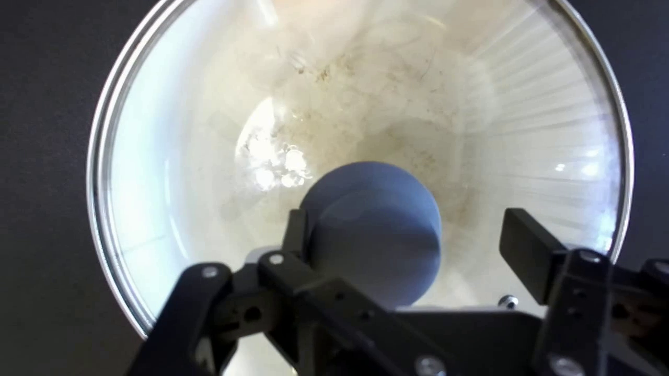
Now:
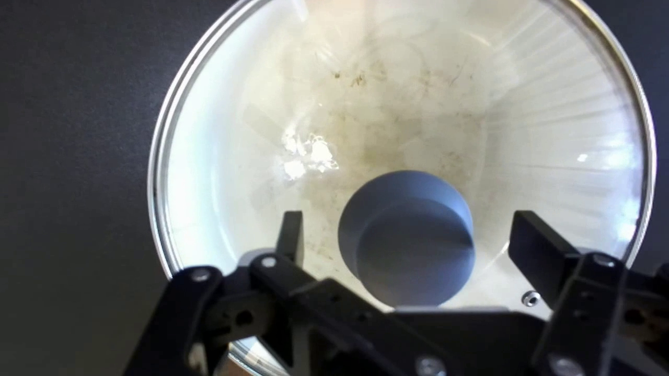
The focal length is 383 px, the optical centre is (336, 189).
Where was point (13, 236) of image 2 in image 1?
out of view
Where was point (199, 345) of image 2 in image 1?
on the gripper
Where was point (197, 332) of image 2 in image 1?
on the gripper
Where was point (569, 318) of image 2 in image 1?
on the gripper
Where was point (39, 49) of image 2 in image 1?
out of view
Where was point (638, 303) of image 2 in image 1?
on the gripper
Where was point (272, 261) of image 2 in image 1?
on the gripper
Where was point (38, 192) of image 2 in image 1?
out of view
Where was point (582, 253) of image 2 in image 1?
on the gripper
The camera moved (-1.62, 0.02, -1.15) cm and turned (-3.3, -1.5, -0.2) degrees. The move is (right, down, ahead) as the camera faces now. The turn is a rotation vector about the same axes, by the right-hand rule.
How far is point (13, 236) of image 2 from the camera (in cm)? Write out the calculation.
Same point in image 1: out of view, so can't triangulate
Depth by eye ≈ 30.5 cm
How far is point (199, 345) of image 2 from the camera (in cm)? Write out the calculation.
Same point in image 1: it moves with the camera, so can't triangulate
Depth by eye ≈ 8.7 cm
